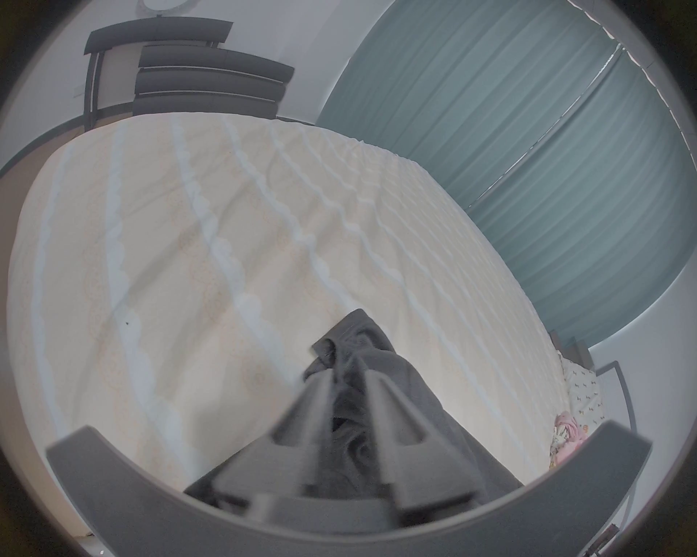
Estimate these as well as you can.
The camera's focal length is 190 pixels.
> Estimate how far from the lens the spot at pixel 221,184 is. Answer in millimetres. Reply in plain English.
Relative to the camera, the spot at pixel 221,184 sits at a depth of 159mm.
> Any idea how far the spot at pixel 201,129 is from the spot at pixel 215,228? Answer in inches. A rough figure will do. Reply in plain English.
The straight-line distance between the spot at pixel 201,129 and the spot at pixel 215,228 is 7in.
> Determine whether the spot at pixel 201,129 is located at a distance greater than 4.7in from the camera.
Yes
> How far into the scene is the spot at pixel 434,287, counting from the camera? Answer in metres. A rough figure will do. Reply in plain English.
The spot at pixel 434,287 lies at roughly 0.25m from the camera.
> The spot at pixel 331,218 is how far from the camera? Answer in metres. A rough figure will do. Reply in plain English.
The camera is separated from the spot at pixel 331,218 by 0.22m.
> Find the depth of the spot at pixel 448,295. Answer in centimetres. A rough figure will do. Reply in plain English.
In this image, the depth of the spot at pixel 448,295 is roughly 26cm.
